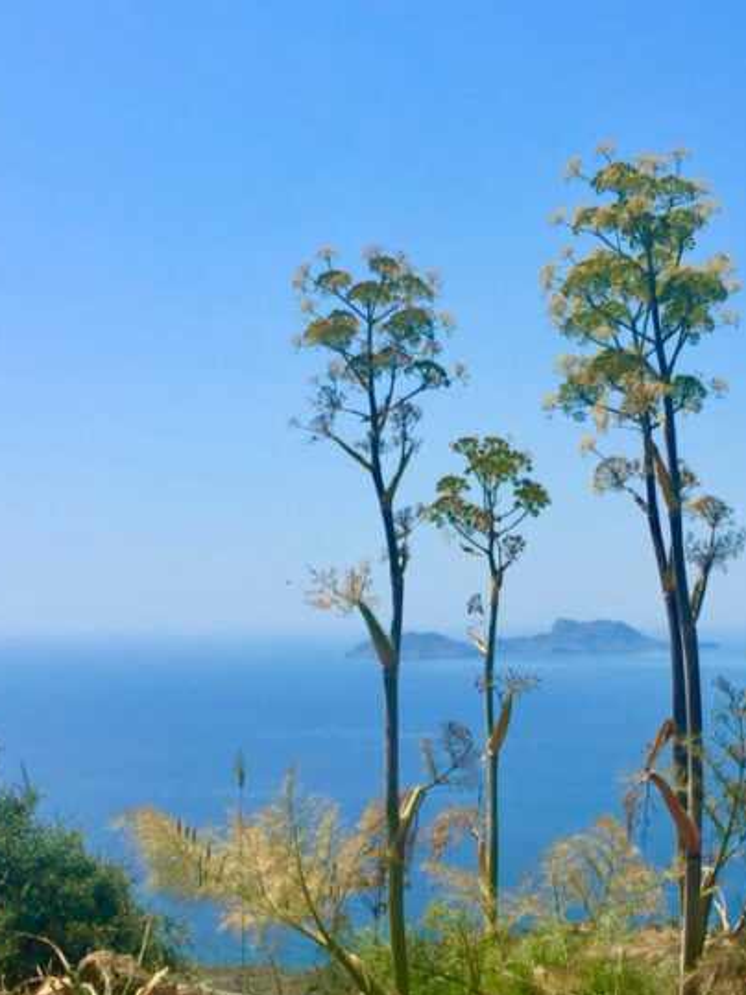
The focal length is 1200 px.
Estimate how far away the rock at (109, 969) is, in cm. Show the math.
Edge pixels: (76, 969), (149, 971)
Actual span ≈ 31.1 cm
Span in the image = √((149 − 76)² + (971 − 969)²) = 73 px
Distance from the camera = focal length × actual span / span in the image = 1200 × 31.1 / 73 = 511.2 cm
